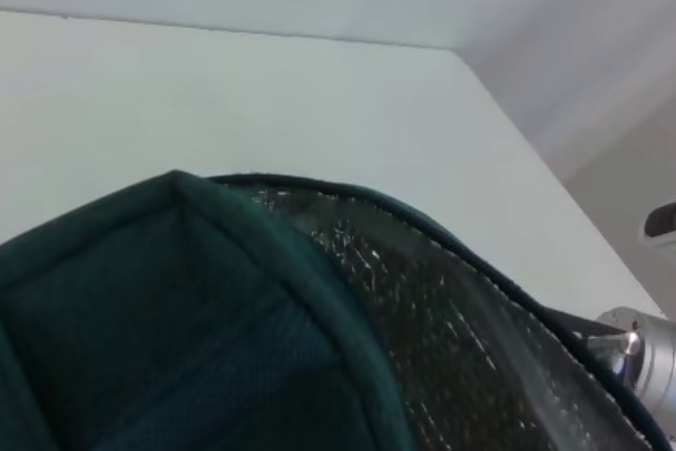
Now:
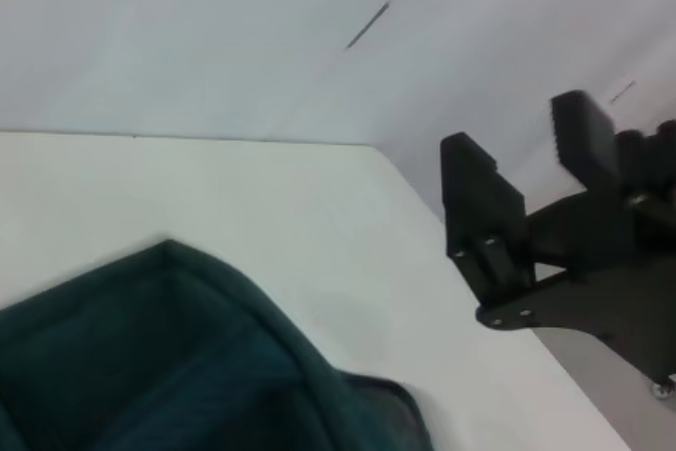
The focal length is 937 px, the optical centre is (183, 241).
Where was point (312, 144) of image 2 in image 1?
[388, 46]
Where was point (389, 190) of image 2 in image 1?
[465, 95]
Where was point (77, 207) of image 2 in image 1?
[153, 94]
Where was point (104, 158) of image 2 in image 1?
[179, 49]
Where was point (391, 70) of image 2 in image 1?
out of view
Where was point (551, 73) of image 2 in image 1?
out of view
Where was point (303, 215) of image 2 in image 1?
[375, 114]
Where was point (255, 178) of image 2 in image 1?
[328, 76]
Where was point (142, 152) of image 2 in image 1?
[217, 45]
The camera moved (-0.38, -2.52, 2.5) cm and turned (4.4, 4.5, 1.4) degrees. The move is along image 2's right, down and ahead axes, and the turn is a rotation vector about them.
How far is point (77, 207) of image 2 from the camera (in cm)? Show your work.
Match in image 1: (153, 94)
Lens distortion: small
Without the rotation = (153, 94) rotated by (-4.4, -4.5, -1.4) degrees = (77, 168)
Shift in y = 168 − 207 = -39 px
Pixels from centre = 168 − 241 = -73 px
Depth = (focal length × move down − pixels from centre × move ahead) ÷ shift = (937 × (-2.52) − (-73) × 2.5) ÷ (-39) = (-2361.24 − (-182.5)) ÷ (-39) = -2178.74 ÷ (-39) = 55.9 cm
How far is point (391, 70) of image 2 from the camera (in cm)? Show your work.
Match in image 1: out of view, so can't triangulate
Estimated depth ≈ 79.4 cm
